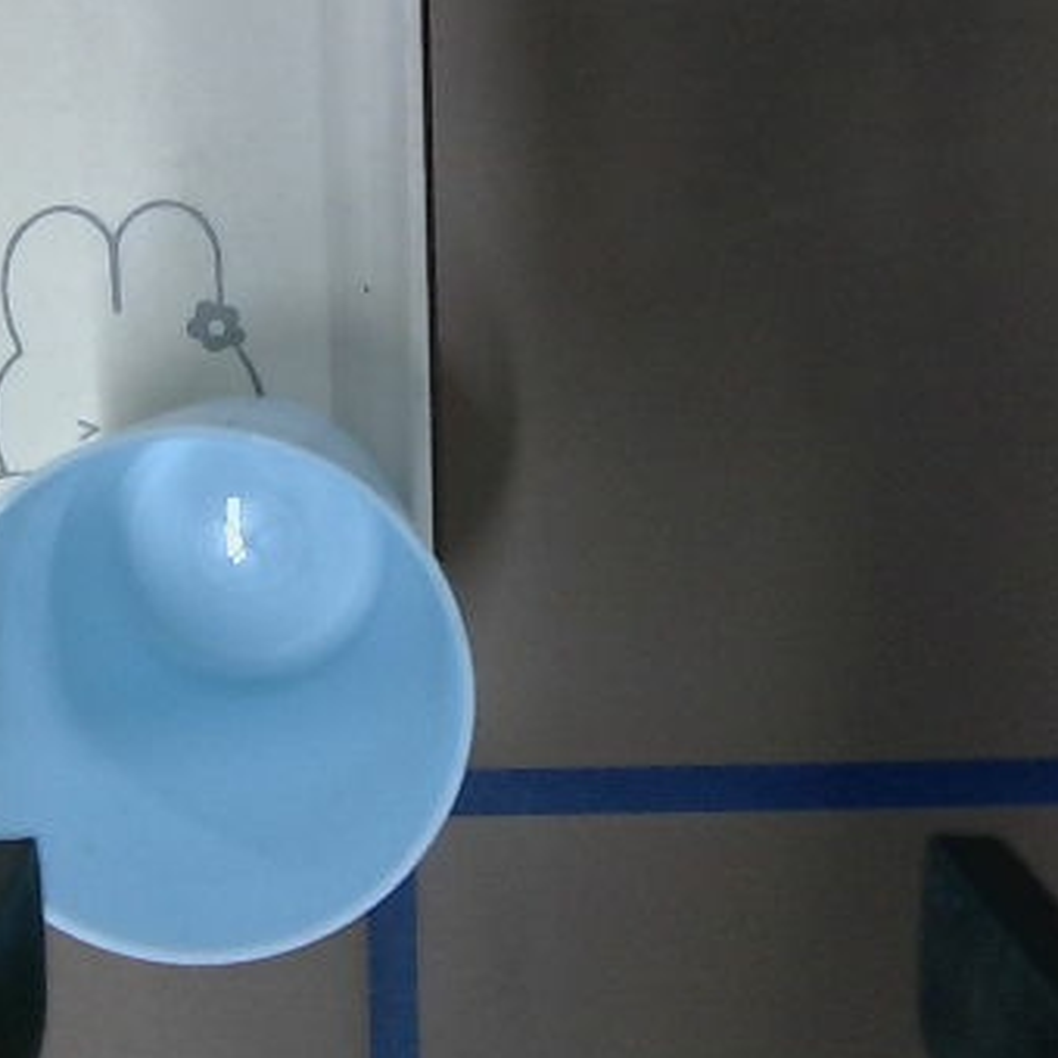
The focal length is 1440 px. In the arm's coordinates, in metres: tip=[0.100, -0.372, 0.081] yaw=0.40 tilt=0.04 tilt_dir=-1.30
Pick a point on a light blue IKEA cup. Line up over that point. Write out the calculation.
Light blue IKEA cup: pixel (200, 670)
Where the gripper would land: (477, 731)
Error right in the image ≈ -0.044 m
Error up in the image ≈ -0.010 m (measured in the arm's xy plane; from this camera angle, the point appears above the landing spot)
Image right, in the arm's axes = (cos(yaw), sin(yaw)) = (cos(0.40), sin(0.40)) = (0.921, 0.389)
Image up, in the arm's axes = (-sin(yaw), cos(yaw)) = (-0.389, 0.921)
Move = error right · image right + error up · image up = -0.044 · (0.921, 0.389) + (-0.010) · (-0.389, 0.921) = (-0.037, -0.026) m
Target = tip + move = (0.100, -0.372) + (-0.037, -0.026) = (0.063, -0.398) m
Length of the move = √((-0.037)² + (-0.026)²) = 0.045 m
Lined up to begin with (within 0.02 m)? 0.045 ≥ 0.02, so no
